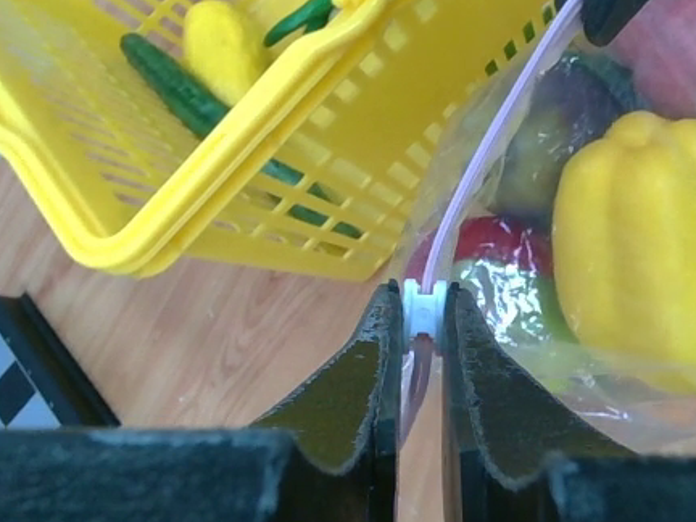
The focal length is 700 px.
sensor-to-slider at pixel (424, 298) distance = 133 millimetres
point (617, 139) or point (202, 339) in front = point (617, 139)
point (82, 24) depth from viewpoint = 504 millimetres
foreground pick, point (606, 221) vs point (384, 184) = point (606, 221)
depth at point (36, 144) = 308 millimetres
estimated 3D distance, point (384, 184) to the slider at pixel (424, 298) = 257 millimetres
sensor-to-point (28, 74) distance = 364 millimetres
